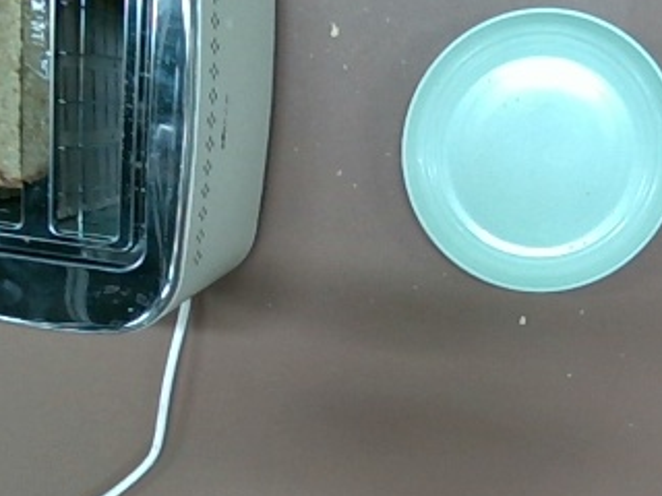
distance camera to the spot at (98, 38) ... 46.7 cm
viewer distance to the spot at (290, 17) ... 59.9 cm
3D distance between the spot at (503, 36) and the spot at (596, 199) ... 13.4 cm
greater camera distance (the spot at (170, 207), the spot at (596, 199)) ... The spot at (596, 199)
the spot at (598, 492) distance to camera ... 62.0 cm
range the spot at (98, 38) to the spot at (290, 17) ... 17.2 cm
depth of the spot at (656, 282) ... 58.3 cm
estimated depth of the spot at (503, 36) ... 55.7 cm
